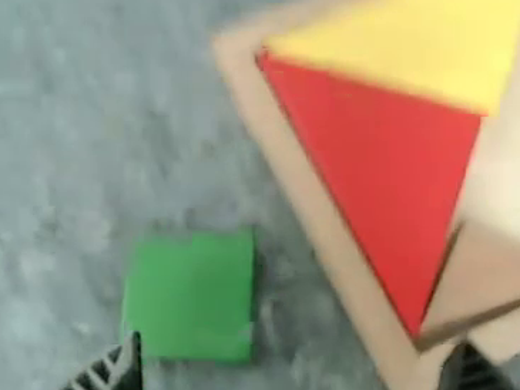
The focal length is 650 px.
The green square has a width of 3.4 cm.
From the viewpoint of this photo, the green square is 16.3 cm away.
